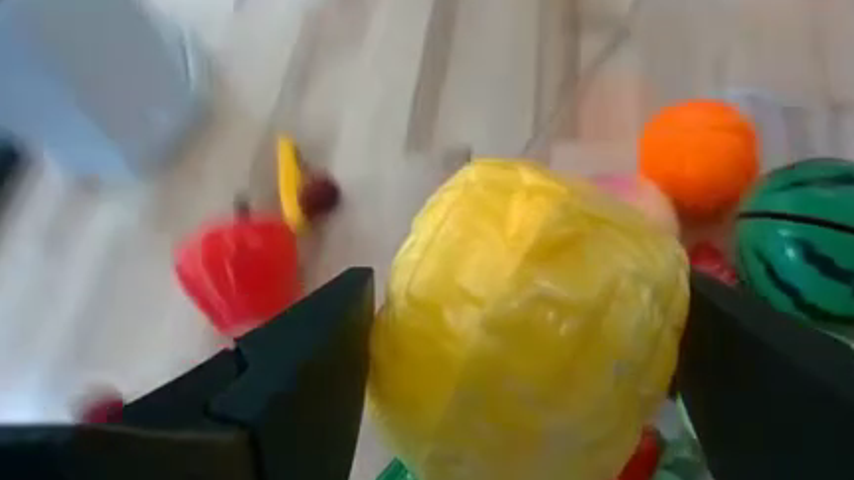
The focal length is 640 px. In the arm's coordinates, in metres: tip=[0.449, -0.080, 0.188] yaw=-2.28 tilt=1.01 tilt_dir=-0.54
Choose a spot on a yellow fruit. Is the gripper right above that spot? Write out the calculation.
Yellow fruit: at (530, 319)
Where the gripper would land: (518, 295)
Error right in the image: about 0.005 m
Error up in the image: about -0.015 m
Image right, in the arm's axes = (cos(yaw), sin(yaw)) = (cos(-2.28), sin(-2.28)) = (-0.651, -0.759)
Image up, in the arm's axes = (-sin(yaw), cos(yaw)) = (0.759, -0.651)
Move = error right * image right + error up * image up = 0.005 * (-0.651, -0.759) + (-0.015) * (0.759, -0.651) = (-0.015, 0.006) m
New position = tip + move = (0.449, -0.080) + (-0.015, 0.006) = (0.434, -0.074) m
Length of the move = sqrt((-0.015)^2 + 0.006^2) = 0.016 m
Lined up (within 0.02 m)? 0.016 < 0.02, so yes
